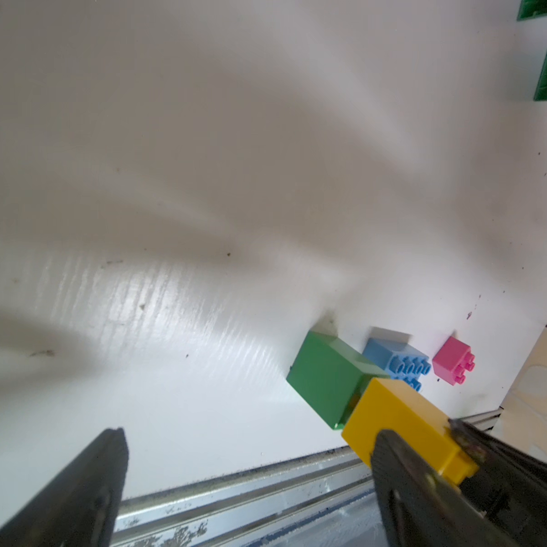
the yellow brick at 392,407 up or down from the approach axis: down
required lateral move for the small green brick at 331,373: right
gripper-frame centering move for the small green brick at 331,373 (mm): 43 to the right, then 29 down
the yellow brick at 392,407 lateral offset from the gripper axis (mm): 64 to the right
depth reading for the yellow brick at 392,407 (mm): 138
